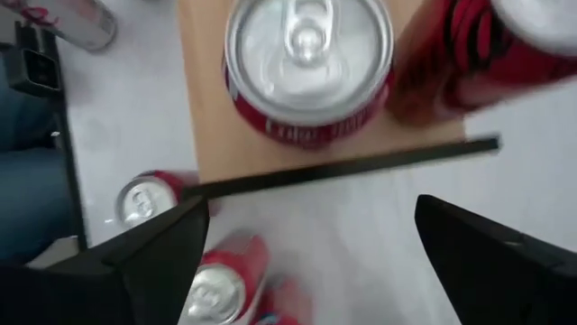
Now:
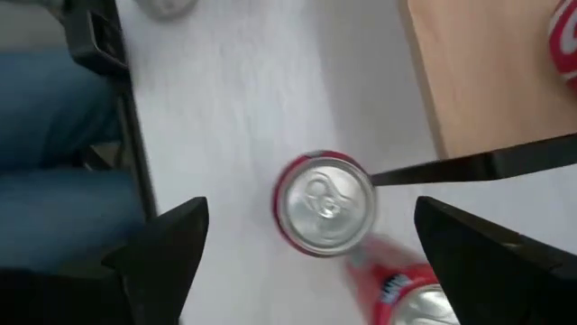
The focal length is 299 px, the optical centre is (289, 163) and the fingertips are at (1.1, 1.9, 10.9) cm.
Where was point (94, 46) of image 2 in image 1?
[25, 79]
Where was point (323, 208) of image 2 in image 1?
[143, 209]
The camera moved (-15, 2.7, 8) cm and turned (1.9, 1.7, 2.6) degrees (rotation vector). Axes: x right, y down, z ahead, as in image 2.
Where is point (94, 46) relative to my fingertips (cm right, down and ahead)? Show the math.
Same point in image 1: (25, 79)
Lens distortion: small
Corrected for the turn = (25, 79) rotated by (-1.9, -1.7, -2.6) degrees = (8, 100)
Disparity in x = 8 - 94 = -86 px
Pixels from centre = 8 - 289 = -281 px
Depth = (focal length * move right - pixels from centre * move ahead) / disparity = (299 * (-15) - (-281) * 8) / (-86) = (-4485 - (-2248)) / (-86) = -2237 / (-86) = 26.0 cm
Right of the camera ≈ -17.3 cm
Down from the camera ≈ -10.3 cm
From the fingertips = (right, down, depth) - fingertips = (-17.3, -10.3, 26.0) - (1.1, 1.9, 10.9) = (-18.4, -12.2, 15.1) cm
Is that point where the fingertips would close? no
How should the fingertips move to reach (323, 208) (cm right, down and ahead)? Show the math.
Same point in image 1: (143, 209)
Lens distortion: small
Corrected for the turn = (143, 209) rotated by (-1.9, -1.7, -2.6) degrees = (133, 227)
Disparity in x = 133 - 323 = -190 px
Pixels from centre = 133 - 289 = -156 px
Depth = (focal length * move right - pixels from centre * move ahead) / disparity = (299 * (-15) - (-156) * 8) / (-190) = (-4485 - (-1248)) / (-190) = -3237 / (-190) = 17.0 cm
Right of the camera = (x - centre x) * depth / focal length = (323 - 289) * 17.0 / 299 = 1.9 cm
Down from the camera = (y - centre y) * depth / focal length = (208 - 163) * 17.0 / 299 = 2.6 cm
From the fingertips = (right, down, depth) - fingertips = (1.9, 2.6, 17.0) - (1.1, 1.9, 10.9) = (0.8, 0.7, 6.1) cm
Is that point where the fingertips would close? no
